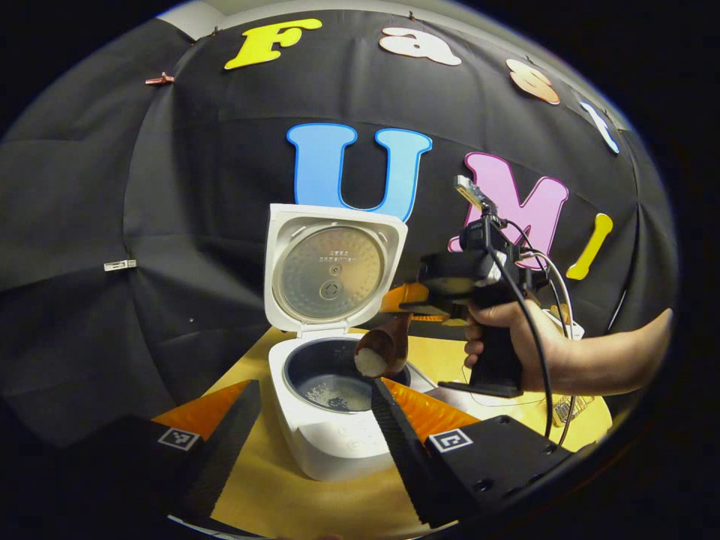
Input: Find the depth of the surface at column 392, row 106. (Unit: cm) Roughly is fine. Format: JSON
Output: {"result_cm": 44}
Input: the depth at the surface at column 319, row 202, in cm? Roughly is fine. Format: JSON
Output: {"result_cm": 54}
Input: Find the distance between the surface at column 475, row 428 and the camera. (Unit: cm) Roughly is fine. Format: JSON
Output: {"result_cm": 7}
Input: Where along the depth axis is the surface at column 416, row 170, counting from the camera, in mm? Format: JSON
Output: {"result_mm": 498}
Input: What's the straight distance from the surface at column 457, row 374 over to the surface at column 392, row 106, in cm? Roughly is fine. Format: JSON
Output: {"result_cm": 78}
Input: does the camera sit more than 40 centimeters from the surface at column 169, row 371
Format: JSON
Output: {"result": true}
